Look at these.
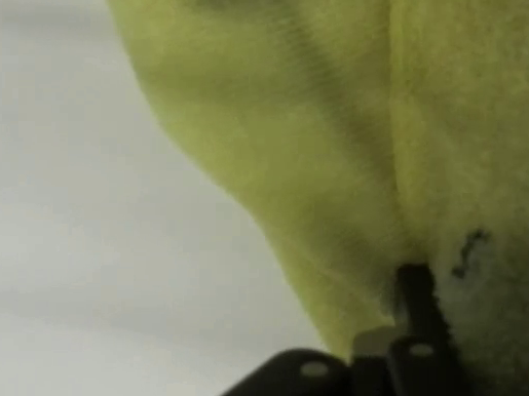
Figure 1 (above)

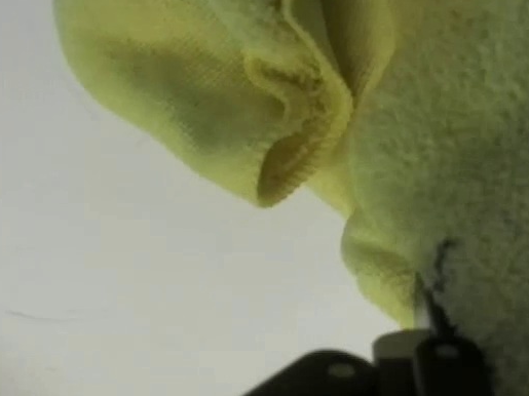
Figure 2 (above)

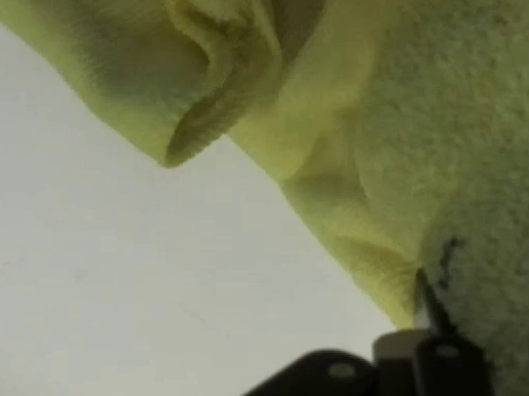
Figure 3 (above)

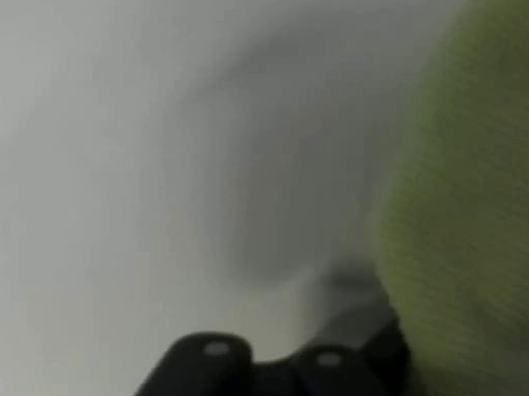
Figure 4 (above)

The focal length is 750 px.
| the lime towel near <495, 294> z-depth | 5 in |
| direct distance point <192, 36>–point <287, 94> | 1 in |
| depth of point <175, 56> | 6 in |
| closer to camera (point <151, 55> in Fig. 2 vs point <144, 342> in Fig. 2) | point <151, 55> in Fig. 2 |
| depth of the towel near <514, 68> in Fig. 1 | 5 in |
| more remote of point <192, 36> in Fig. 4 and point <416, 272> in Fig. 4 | point <192, 36> in Fig. 4 |
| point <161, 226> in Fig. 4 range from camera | 7 in |
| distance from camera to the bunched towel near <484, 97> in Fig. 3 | 6 in |
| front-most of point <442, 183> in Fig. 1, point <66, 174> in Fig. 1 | point <442, 183> in Fig. 1 |
